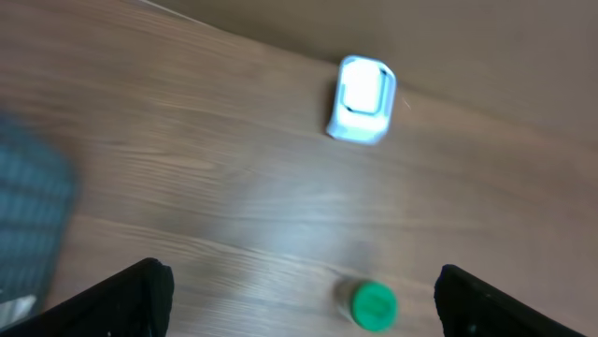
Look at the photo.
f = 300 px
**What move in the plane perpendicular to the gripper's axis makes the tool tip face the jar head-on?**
right: 105 millimetres, then down: 286 millimetres

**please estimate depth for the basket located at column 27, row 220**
330 millimetres

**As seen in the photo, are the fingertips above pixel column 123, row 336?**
yes

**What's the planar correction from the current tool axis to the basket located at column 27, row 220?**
left: 300 millimetres, then down: 124 millimetres

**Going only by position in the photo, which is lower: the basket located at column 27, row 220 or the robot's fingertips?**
the robot's fingertips

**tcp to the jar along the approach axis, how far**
225 millimetres

